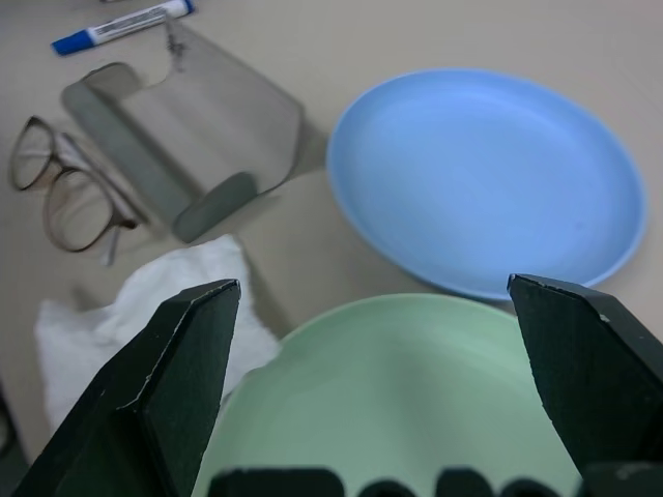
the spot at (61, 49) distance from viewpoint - 34 centimetres
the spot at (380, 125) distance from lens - 29 centimetres
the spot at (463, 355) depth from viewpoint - 21 centimetres
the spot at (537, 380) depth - 9 centimetres
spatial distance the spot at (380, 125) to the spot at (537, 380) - 24 centimetres
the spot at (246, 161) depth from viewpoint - 28 centimetres
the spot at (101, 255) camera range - 24 centimetres
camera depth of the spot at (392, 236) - 24 centimetres
